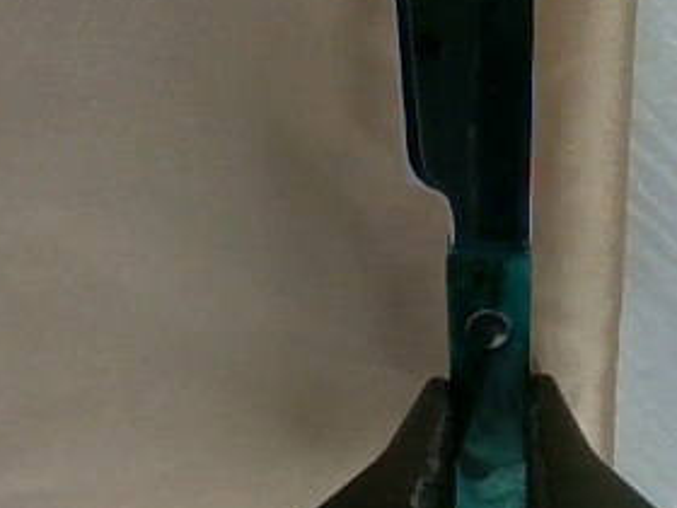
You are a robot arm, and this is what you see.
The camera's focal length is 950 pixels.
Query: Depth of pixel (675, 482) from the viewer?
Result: Maybe 16.9 centimetres.
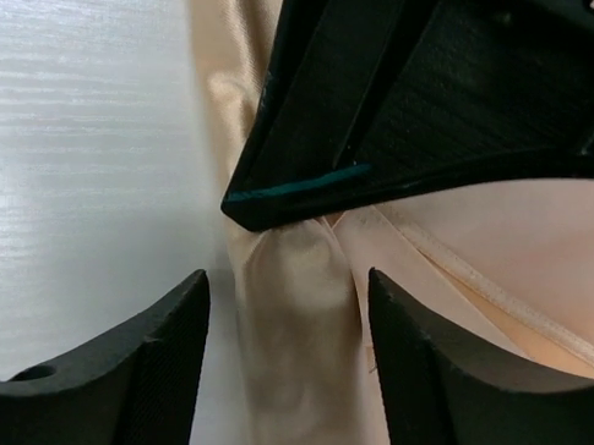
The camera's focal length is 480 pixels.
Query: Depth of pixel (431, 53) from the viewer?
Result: Maybe 9.0 centimetres.
